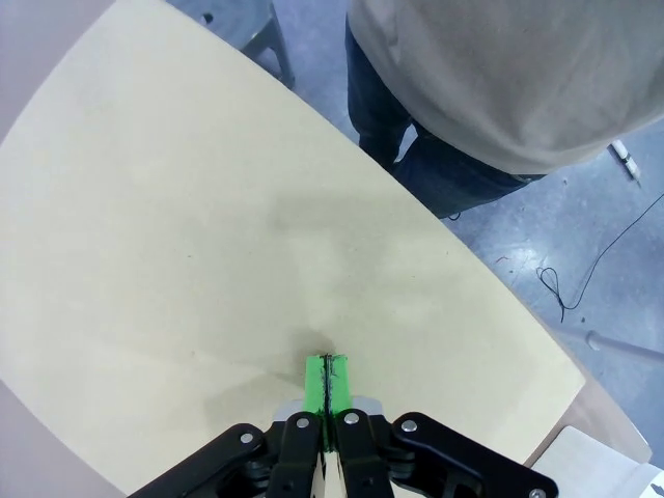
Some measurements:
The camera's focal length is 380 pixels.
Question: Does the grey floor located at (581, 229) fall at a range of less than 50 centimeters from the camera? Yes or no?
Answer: no

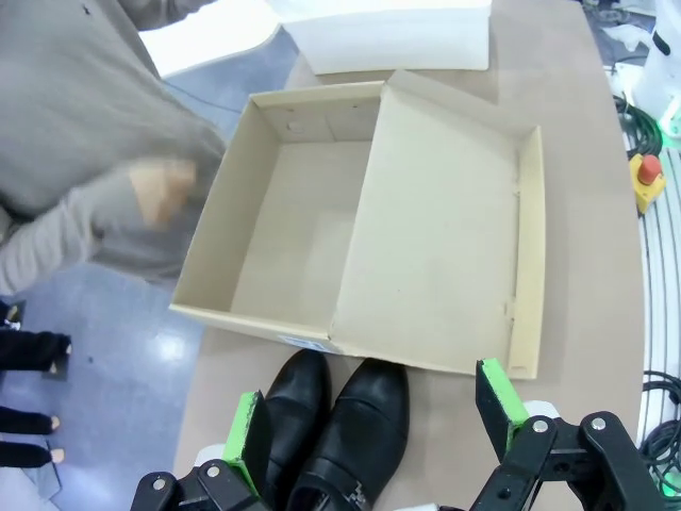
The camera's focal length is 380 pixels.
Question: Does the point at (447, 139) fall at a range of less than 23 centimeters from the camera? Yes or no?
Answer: no

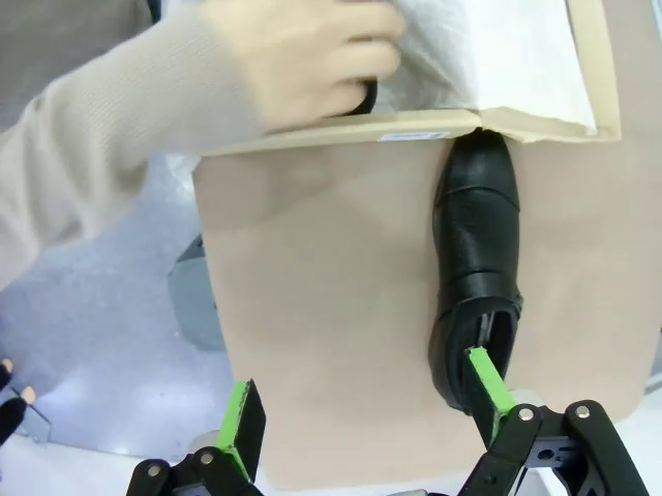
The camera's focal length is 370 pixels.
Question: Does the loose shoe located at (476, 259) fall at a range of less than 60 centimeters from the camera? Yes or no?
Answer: yes

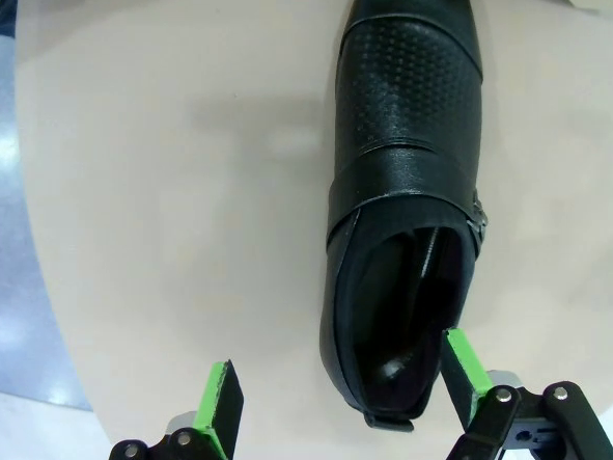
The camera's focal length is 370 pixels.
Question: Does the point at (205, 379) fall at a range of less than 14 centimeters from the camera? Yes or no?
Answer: no

